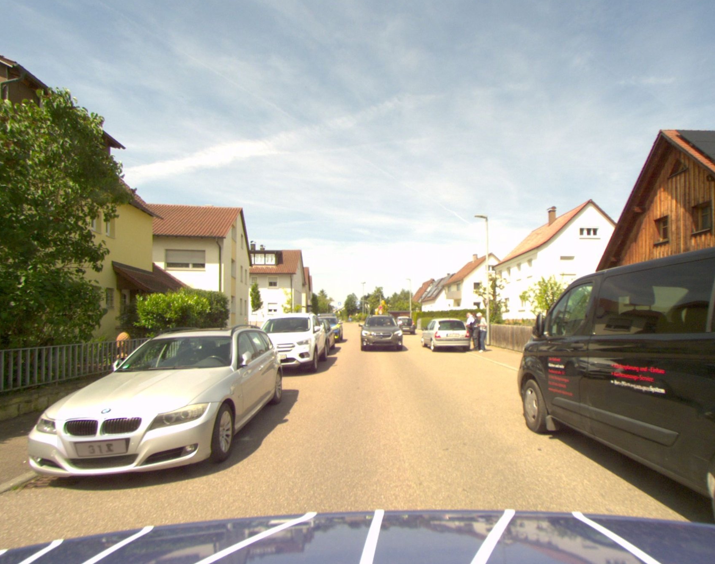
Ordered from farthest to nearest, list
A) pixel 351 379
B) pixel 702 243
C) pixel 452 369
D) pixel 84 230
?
pixel 702 243, pixel 452 369, pixel 351 379, pixel 84 230

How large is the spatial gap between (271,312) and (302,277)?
9.27 meters

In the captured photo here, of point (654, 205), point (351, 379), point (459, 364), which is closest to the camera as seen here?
point (351, 379)

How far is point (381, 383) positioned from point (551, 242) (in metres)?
26.9

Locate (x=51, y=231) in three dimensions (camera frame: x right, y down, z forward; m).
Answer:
(-5.74, -0.90, 7.78)

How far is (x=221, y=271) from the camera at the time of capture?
83.6 ft

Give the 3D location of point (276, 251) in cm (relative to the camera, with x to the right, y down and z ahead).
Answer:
(-896, -326, 4476)

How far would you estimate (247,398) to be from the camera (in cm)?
506

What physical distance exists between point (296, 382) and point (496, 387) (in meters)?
4.94

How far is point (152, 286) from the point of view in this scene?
55.7 feet

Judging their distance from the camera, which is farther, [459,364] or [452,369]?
[459,364]

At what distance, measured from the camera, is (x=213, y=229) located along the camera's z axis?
26742 mm

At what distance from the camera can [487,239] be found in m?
18.2

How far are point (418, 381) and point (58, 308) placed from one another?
24.4ft

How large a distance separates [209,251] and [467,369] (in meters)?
19.6

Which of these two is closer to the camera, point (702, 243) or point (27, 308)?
point (27, 308)

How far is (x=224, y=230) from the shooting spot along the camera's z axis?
26.7 meters

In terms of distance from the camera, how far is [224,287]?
2567cm

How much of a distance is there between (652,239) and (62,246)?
2233 centimetres

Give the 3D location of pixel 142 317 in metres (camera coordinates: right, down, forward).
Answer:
(-6.09, 1.07, 11.37)

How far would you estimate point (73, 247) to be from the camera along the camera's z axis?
337 inches

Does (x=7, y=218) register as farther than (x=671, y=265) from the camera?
No

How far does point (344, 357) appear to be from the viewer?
15074 mm
